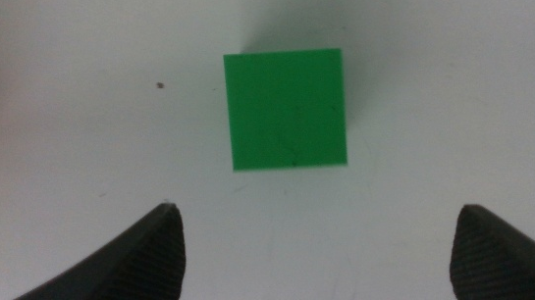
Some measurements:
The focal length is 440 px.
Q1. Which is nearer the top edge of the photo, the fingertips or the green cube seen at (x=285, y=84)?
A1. The green cube seen at (x=285, y=84) is closer to the top edge than the fingertips.

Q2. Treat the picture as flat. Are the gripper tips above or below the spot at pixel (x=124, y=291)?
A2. In the picture, the gripper tips are above the spot at pixel (x=124, y=291).

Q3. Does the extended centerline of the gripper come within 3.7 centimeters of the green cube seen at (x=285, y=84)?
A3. yes

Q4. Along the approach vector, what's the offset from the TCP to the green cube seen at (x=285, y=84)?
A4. Depth-wise, along the approach, the green cube seen at (x=285, y=84) lies in front of the fingers by 7.6 centimeters.

